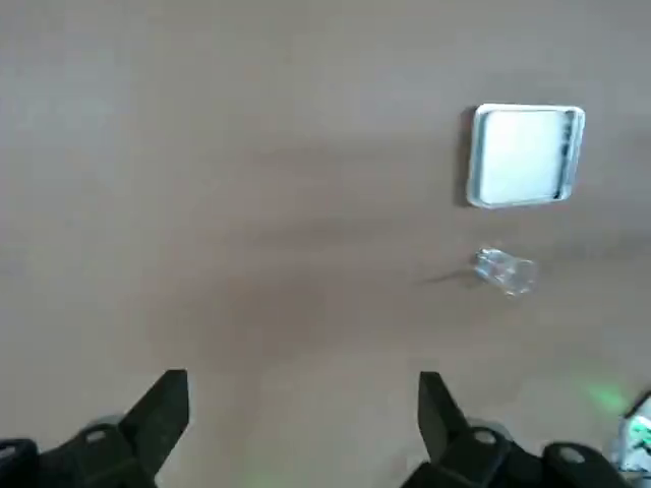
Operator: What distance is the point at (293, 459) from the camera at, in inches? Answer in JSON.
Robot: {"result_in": 25.9}
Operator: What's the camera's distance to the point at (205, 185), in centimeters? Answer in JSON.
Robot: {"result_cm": 49.3}
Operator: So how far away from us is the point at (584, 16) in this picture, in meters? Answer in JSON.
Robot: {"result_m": 0.586}
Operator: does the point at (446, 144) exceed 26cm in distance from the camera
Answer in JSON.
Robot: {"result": true}
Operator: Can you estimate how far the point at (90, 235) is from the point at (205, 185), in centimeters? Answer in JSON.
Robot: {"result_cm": 14.8}
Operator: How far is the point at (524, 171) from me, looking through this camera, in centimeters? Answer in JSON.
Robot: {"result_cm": 59.1}
